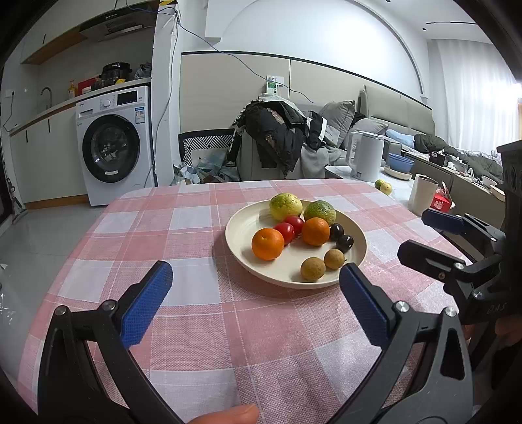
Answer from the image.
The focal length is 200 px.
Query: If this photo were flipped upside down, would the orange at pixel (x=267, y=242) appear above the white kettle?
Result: yes
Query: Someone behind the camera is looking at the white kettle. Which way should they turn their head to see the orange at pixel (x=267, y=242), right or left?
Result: left
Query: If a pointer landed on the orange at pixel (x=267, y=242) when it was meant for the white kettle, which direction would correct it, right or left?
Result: right
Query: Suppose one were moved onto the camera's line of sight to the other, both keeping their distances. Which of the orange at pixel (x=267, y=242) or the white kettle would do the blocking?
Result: the orange
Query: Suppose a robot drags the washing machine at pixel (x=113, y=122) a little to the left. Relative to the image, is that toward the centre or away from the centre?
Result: away from the centre
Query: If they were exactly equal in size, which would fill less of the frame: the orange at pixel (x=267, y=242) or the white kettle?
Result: the white kettle
